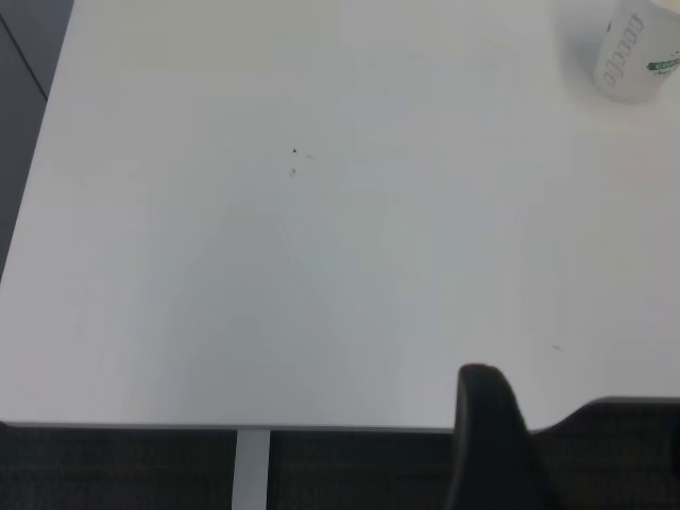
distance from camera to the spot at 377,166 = 0.555 m
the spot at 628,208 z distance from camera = 0.543 m
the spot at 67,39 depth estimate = 0.606 m
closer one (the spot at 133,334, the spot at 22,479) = the spot at 133,334
